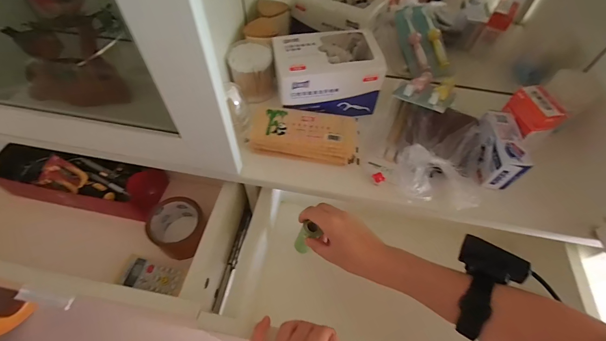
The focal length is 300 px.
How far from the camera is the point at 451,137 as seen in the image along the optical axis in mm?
447

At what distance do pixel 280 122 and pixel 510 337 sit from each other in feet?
1.212

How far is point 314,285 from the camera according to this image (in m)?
0.526

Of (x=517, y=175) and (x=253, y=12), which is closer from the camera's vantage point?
(x=517, y=175)

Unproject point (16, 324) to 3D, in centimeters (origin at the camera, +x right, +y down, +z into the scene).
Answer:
(-99.3, 53.6, 104.1)

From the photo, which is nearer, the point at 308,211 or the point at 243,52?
the point at 308,211

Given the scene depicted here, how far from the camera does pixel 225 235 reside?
0.512 metres

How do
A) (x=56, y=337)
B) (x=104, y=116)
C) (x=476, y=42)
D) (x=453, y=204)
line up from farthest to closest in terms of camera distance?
(x=56, y=337)
(x=476, y=42)
(x=104, y=116)
(x=453, y=204)

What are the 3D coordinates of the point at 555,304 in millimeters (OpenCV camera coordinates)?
(250, 133, 297)

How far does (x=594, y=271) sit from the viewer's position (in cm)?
41.3

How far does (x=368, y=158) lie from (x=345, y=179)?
4.9cm

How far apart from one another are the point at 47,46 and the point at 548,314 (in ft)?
2.391

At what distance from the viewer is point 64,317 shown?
1174 mm

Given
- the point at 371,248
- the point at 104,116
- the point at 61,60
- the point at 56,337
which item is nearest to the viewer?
the point at 371,248

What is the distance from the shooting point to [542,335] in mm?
288

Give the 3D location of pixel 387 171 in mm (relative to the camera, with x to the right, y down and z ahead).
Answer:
(128, 2, 452)

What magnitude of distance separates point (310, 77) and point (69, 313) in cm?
140.6

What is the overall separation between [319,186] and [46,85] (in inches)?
18.82

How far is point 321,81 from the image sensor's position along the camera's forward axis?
17.27 inches

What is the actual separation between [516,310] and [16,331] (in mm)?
1469

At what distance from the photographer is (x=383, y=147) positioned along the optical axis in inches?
18.42

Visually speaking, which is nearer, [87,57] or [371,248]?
[371,248]

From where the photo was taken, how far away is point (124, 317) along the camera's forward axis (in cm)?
134.5
